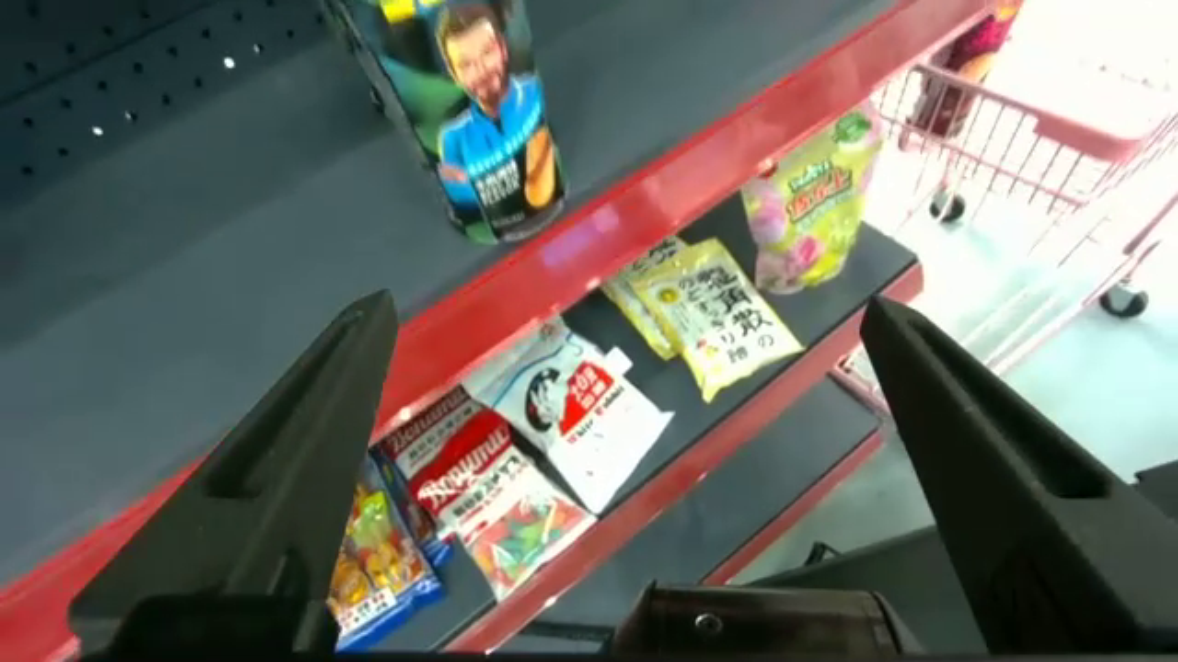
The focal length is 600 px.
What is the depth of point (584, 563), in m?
0.632
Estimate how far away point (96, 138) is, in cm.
41.2
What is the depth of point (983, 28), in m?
0.625
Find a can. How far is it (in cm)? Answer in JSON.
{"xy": [444, 48], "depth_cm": 20.8}
